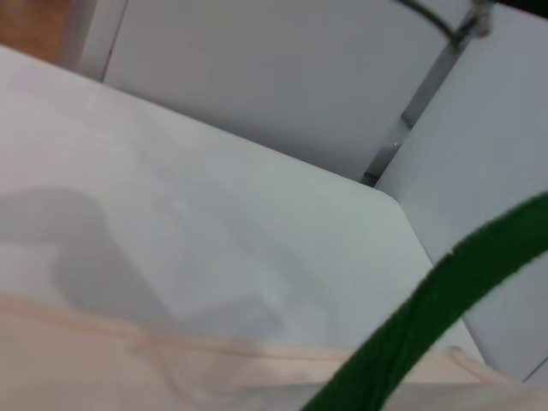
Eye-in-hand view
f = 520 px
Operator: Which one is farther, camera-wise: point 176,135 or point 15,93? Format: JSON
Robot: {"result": "point 176,135"}
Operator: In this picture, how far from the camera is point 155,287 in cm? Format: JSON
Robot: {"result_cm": 36.2}
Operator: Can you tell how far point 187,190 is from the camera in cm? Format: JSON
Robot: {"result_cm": 47.8}
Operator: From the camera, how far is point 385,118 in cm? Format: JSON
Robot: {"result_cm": 73.6}
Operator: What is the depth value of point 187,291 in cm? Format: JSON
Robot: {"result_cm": 37.4}
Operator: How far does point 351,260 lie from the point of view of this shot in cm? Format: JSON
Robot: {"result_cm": 51.3}
